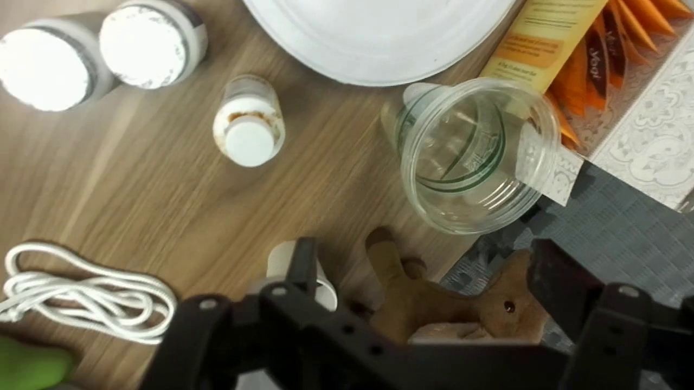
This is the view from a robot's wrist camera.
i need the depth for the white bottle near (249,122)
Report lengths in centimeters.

21.3 centimeters

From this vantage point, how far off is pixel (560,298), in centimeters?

13.6 centimeters

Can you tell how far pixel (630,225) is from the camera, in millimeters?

1291 millimeters

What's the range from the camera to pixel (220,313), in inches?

4.1 inches

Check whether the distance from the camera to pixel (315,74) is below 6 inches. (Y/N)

N

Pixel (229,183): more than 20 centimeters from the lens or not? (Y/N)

Y

